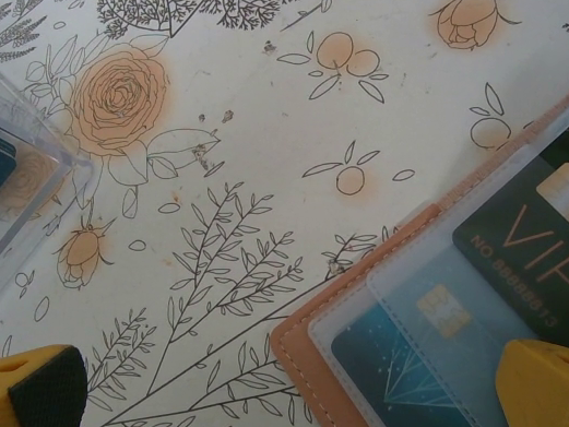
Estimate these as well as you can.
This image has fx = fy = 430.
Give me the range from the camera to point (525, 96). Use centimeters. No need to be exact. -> around 11 centimeters
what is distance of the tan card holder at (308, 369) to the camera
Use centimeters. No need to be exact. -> around 11 centimeters
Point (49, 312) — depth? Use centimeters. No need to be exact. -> around 14 centimeters
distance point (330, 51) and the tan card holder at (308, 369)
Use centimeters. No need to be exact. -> around 9 centimeters
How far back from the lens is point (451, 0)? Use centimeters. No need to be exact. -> around 13 centimeters
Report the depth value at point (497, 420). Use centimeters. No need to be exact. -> around 9 centimeters
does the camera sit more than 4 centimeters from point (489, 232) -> yes
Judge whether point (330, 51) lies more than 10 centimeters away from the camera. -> yes
